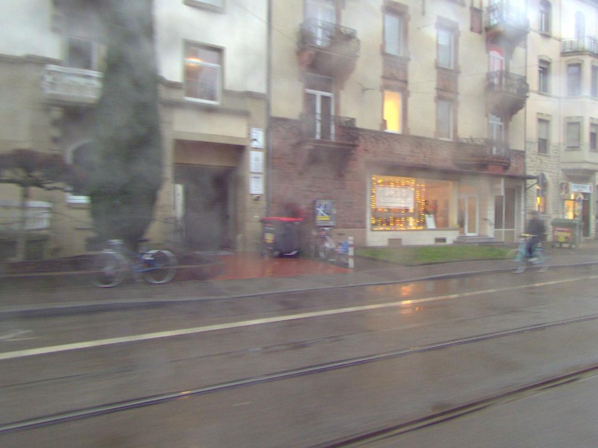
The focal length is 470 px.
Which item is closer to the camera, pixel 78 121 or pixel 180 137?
pixel 78 121

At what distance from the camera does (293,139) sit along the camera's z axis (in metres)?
18.9

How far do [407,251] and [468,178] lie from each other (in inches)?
417

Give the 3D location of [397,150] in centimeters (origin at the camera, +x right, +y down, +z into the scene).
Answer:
(462, -329, 2160)

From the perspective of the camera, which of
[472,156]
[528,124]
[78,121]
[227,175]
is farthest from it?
[528,124]

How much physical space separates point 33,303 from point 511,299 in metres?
8.42

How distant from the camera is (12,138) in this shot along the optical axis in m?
14.2

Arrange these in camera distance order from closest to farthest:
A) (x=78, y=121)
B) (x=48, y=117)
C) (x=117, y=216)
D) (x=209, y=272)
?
(x=117, y=216), (x=209, y=272), (x=48, y=117), (x=78, y=121)

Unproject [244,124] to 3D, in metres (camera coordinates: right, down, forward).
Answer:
(-2.03, -3.60, 17.55)

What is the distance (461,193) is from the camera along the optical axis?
81.0 feet

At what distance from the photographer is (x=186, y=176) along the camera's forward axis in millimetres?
25377

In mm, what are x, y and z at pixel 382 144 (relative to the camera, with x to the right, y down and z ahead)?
(3861, -3502, 21156)

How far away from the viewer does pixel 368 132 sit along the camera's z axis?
2076 cm

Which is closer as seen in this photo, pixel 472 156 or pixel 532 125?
pixel 472 156

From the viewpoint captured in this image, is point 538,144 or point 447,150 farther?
point 538,144

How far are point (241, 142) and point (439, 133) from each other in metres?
11.3

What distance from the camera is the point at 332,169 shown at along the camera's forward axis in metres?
19.8

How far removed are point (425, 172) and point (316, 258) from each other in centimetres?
978

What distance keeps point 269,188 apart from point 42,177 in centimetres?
817

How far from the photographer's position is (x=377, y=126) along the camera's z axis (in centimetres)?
2096

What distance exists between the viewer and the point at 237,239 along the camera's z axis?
1776cm

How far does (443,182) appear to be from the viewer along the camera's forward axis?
2621 centimetres

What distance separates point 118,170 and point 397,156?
14299 mm
